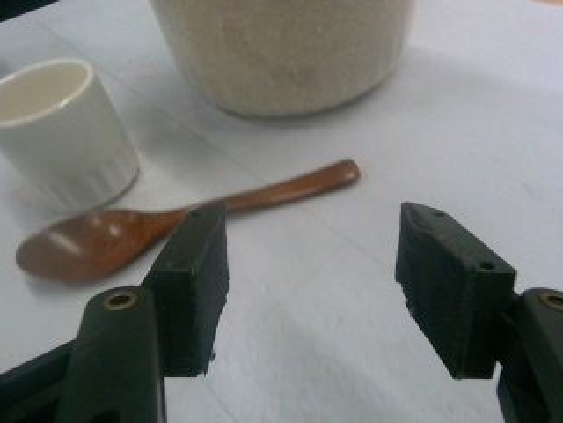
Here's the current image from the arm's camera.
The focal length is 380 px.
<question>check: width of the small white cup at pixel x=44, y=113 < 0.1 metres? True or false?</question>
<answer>True</answer>
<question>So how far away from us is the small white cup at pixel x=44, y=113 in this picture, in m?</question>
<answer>0.181 metres.</answer>
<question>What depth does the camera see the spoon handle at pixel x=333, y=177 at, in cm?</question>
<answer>It's 21.4 centimetres away.</answer>
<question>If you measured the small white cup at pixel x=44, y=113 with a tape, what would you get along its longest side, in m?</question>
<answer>0.086 metres, roughly.</answer>
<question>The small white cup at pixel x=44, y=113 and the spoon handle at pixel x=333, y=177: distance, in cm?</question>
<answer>Straight line: 14.8 centimetres.</answer>
